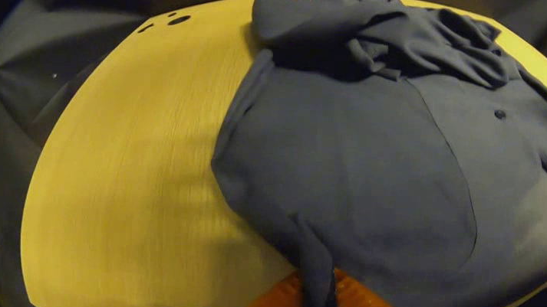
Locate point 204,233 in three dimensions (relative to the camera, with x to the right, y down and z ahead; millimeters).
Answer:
(-51, 62, 162)

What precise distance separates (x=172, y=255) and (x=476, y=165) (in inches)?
10.39

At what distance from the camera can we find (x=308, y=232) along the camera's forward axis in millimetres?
148

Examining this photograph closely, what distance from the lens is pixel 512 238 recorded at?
0.368 ft

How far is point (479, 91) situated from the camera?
218mm

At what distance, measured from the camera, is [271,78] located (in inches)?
10.26

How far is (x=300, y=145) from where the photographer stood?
198 mm

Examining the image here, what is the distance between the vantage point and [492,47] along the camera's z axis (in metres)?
0.21

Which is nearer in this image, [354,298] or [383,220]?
[354,298]

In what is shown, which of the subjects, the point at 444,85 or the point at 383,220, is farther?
the point at 444,85

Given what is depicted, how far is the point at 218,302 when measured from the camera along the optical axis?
12.8cm

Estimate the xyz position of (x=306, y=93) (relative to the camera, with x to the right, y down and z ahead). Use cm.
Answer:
(3.1, -6.9, 23.9)

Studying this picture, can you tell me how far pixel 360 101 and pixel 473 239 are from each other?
0.17 meters

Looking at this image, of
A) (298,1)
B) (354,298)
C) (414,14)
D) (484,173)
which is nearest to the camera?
(354,298)

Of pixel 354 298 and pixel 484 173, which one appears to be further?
pixel 484 173

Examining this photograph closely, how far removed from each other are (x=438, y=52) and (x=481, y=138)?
0.13 meters

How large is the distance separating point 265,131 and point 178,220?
0.360 ft

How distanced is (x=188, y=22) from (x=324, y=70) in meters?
0.38

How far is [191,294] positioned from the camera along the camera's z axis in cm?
13.4

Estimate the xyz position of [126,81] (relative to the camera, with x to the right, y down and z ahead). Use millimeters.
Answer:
(-233, -128, 319)

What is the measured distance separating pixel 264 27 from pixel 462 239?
0.35m

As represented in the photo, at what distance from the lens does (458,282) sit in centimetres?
10.8

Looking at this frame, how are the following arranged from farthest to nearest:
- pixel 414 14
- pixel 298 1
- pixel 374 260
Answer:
pixel 298 1, pixel 414 14, pixel 374 260
